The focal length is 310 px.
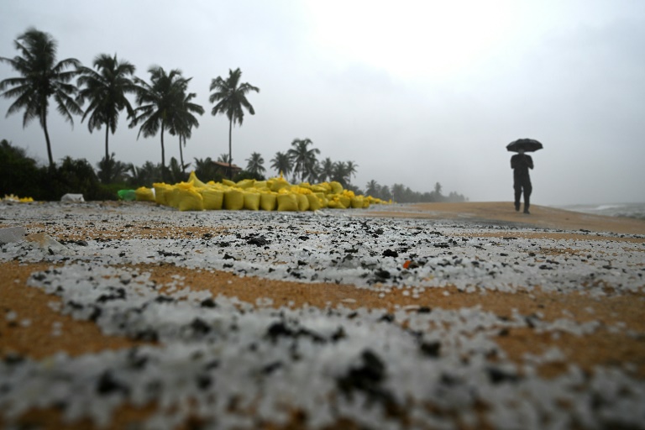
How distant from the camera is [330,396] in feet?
2.20

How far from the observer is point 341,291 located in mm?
1467

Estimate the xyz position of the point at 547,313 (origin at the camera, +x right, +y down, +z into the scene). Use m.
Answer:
(0.80, 0.35, 1.11)

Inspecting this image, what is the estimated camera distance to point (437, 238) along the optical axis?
318 centimetres

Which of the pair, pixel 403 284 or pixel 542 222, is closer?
pixel 403 284

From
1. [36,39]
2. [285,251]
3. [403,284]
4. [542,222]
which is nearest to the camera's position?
[403,284]

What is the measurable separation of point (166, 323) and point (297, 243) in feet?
5.89

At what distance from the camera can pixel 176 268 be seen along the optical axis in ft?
5.93

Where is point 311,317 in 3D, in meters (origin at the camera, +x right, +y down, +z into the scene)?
(-0.04, 0.36, 1.11)

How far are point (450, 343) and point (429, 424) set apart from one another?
336 mm

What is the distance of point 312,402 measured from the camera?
25.5 inches

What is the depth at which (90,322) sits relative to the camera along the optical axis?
3.29ft

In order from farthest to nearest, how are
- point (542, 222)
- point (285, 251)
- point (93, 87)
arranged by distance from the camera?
point (93, 87)
point (542, 222)
point (285, 251)

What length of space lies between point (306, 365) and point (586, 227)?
7.86 meters

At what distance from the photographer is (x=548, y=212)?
1053cm

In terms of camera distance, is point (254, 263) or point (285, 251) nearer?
point (254, 263)

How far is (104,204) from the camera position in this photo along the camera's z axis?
8266mm

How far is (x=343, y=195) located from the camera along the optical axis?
11.6 meters

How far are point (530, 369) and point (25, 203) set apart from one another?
10.9 m

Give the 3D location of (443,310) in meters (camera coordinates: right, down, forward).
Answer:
(0.46, 0.36, 1.18)

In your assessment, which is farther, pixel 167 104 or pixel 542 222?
pixel 167 104

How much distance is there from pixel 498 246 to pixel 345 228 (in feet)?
6.12

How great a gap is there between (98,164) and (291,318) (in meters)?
30.1
